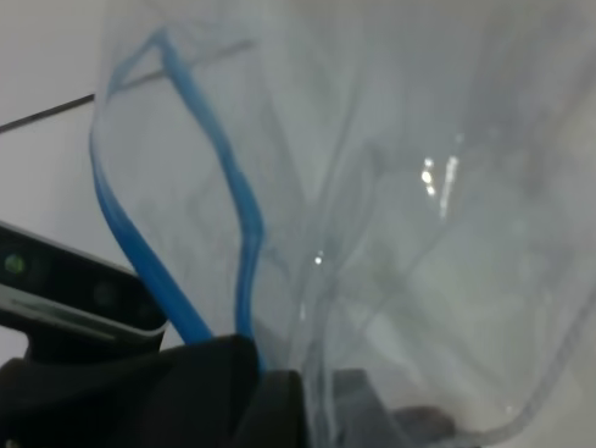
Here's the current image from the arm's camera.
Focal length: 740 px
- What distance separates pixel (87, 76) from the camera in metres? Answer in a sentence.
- Seen from the camera, pixel (87, 76) lies at a depth of 0.608 m.
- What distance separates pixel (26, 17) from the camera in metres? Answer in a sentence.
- Seen from the camera, pixel (26, 17) lies at a depth of 0.573 m.
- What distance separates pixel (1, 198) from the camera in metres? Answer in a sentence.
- Seen from the camera, pixel (1, 198) lies at a depth of 0.631 m.
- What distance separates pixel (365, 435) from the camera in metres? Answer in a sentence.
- Seen from the camera, pixel (365, 435) lies at a depth of 0.094 m.
